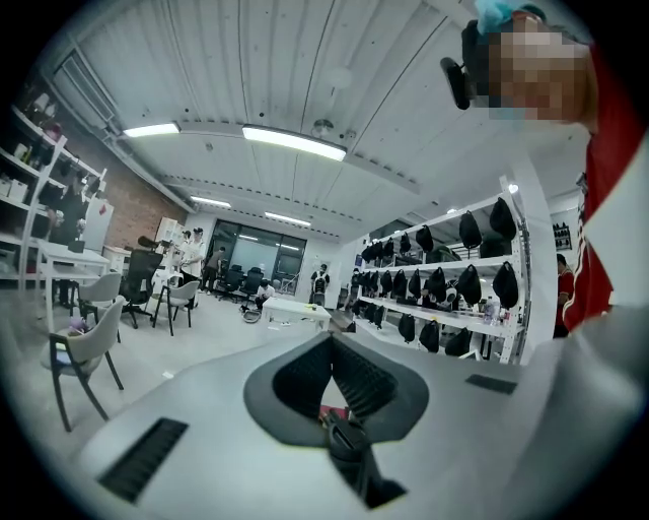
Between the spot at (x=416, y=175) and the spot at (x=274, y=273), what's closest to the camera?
The spot at (x=416, y=175).
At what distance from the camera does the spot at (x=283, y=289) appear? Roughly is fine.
4.7 m.
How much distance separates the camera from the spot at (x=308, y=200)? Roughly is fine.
3.4 m.
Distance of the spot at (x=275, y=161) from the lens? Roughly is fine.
2.3 m.
